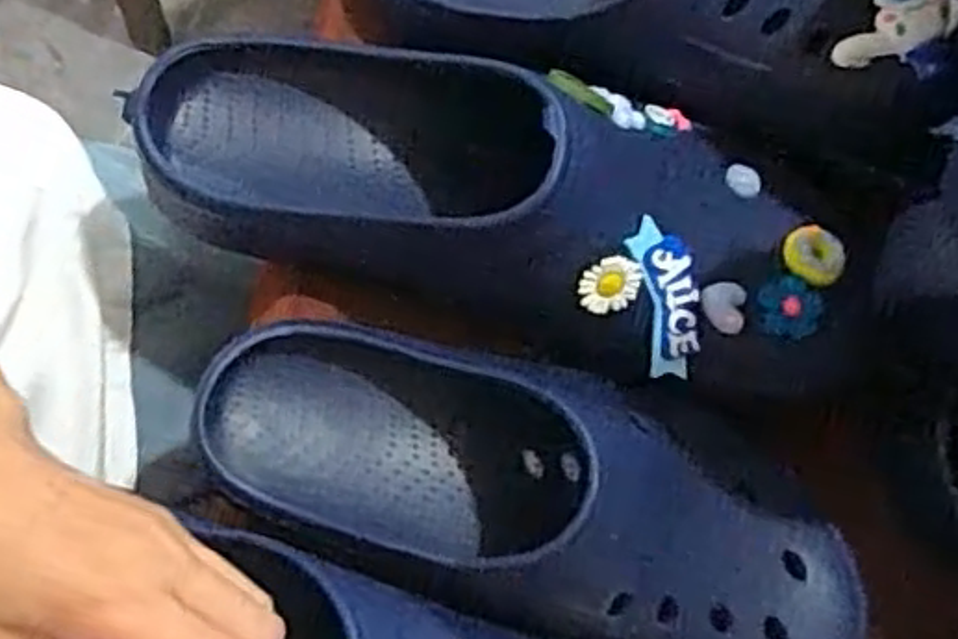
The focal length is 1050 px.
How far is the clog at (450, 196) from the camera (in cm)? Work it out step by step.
Endpoints: (132, 90), (868, 335)
Physical size ≈ 30.1 cm
Apparent size = √((868 − 132)² + (335 − 90)²) = 776 px
Distance = focal length × physical size / apparent size = 1050 × 30.1 / 776 = 40.7 cm
